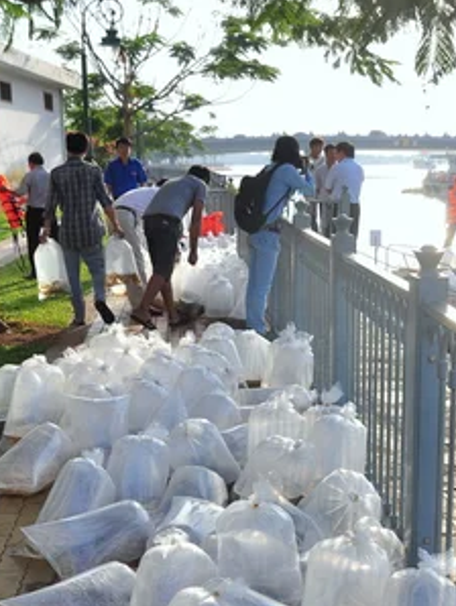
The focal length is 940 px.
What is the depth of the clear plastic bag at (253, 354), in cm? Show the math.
Endpoints: (252, 330), (252, 384)
Physical span ≈ 39.1 cm
Apparent span = 384 - 330 = 54 px
Depth = focal length · physical span / apparent span = 940 · 39.1 / 54 = 680.6 cm
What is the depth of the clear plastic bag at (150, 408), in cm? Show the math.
Endpoints: (141, 378), (141, 432)
Physical span ≈ 29.5 cm
Apparent span = 432 - 378 = 54 px
Depth = focal length · physical span / apparent span = 940 · 29.5 / 54 = 513.5 cm
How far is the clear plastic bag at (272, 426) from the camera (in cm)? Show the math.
Endpoints: (247, 432), (303, 416)
Physical span ≈ 30.3 cm
Apparent span = √((303 - 247)² + (432 - 416)²) = 58 px
Depth = focal length · physical span / apparent span = 940 · 30.3 / 58 = 491.1 cm
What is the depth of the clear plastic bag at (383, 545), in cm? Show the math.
Endpoints: (354, 527), (405, 558)
Physical span ≈ 22.1 cm
Apparent span = √((405 - 354)² + (558 - 527)²) = 60 px
Depth = focal length · physical span / apparent span = 940 · 22.1 / 60 = 346.2 cm
